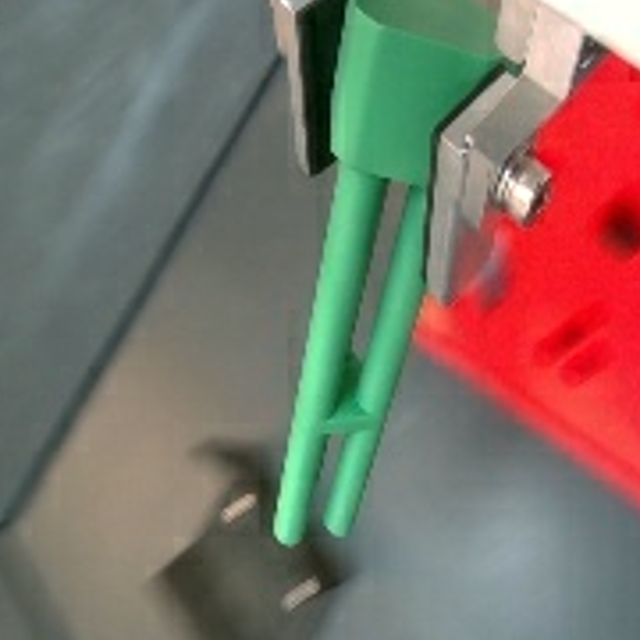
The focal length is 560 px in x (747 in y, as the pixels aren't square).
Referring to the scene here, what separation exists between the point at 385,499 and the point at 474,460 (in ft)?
0.240

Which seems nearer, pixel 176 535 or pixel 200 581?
pixel 200 581

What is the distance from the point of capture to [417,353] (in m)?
0.442

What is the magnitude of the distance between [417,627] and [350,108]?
1.180 ft

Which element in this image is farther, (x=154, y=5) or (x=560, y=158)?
(x=154, y=5)

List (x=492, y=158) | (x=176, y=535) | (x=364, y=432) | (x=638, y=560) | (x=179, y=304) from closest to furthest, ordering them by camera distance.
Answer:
(x=492, y=158) → (x=364, y=432) → (x=638, y=560) → (x=176, y=535) → (x=179, y=304)

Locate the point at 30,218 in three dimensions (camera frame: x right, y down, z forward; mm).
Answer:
(-261, -69, 520)

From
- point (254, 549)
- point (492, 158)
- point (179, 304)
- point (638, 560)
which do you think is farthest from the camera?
point (179, 304)

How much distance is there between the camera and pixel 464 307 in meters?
0.383

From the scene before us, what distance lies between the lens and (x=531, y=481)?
39.4cm

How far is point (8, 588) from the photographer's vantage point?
0.547 m

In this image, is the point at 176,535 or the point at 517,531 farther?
the point at 176,535

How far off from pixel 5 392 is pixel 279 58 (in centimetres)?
35.3

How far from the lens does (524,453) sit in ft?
1.309

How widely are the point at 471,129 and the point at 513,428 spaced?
13.29 inches

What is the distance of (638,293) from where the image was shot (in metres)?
0.341

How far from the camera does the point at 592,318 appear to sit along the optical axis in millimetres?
354

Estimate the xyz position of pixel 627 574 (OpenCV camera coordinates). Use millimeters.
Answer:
(209, 130, 361)

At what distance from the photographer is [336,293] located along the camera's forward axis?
15.1 cm

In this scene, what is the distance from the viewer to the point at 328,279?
0.151 m

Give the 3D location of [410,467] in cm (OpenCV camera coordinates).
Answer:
(7.1, 8.6, 43.0)

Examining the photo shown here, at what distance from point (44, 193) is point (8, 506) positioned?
0.772 feet

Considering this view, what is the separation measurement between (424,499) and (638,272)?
19.5cm
